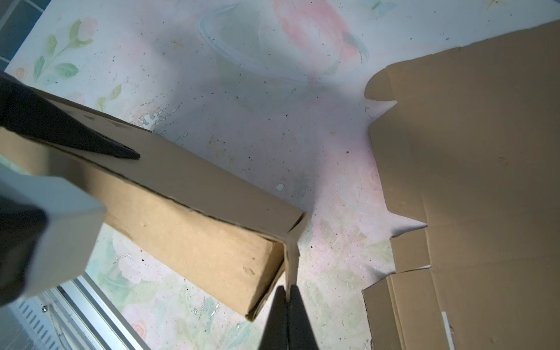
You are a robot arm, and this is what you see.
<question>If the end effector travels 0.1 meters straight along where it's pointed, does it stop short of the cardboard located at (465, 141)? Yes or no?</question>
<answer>yes</answer>
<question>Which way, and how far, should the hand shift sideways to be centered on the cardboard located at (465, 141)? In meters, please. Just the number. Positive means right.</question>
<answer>0.238</answer>
